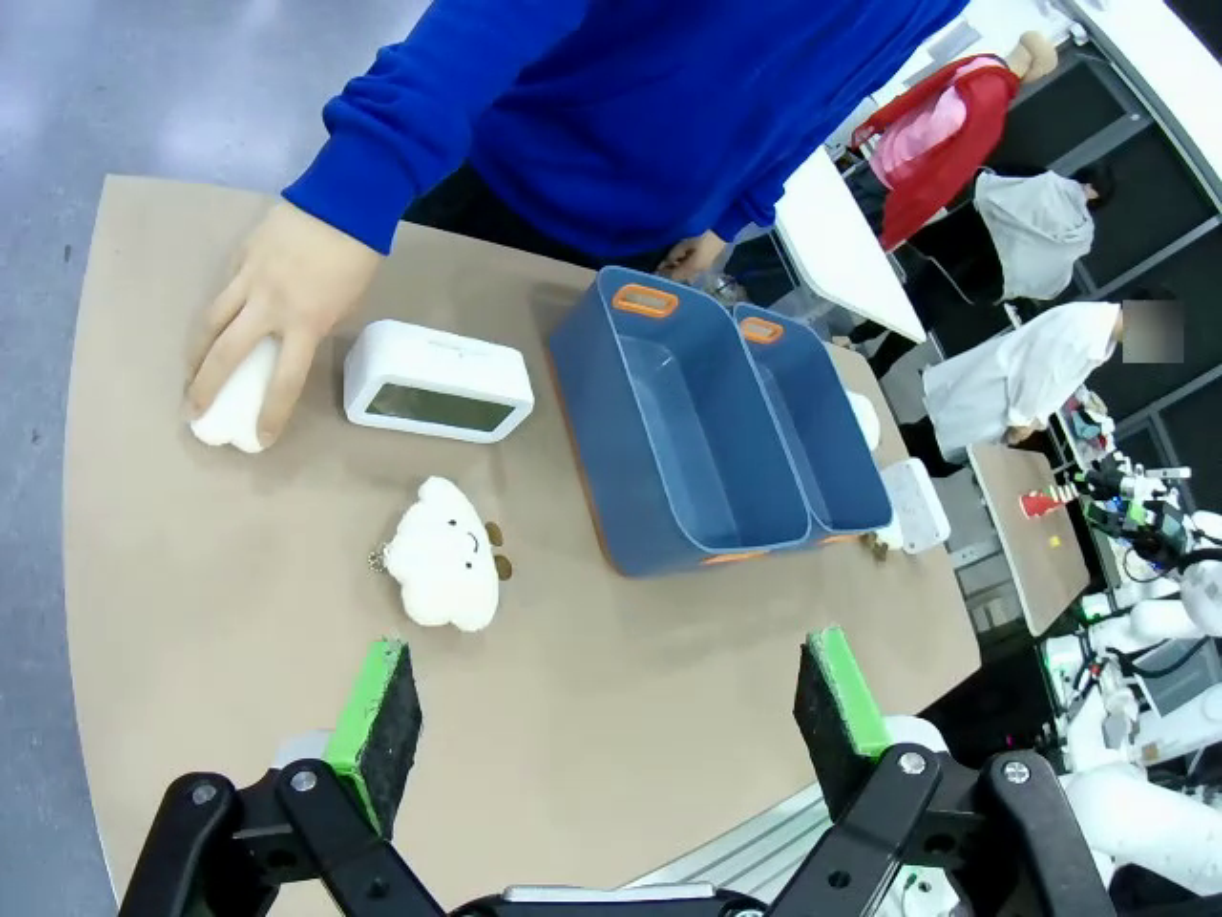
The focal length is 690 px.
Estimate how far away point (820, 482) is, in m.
0.858
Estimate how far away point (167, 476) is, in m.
0.378
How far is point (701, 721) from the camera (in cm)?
57.9
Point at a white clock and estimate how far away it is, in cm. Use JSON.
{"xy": [413, 381], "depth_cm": 45.6}
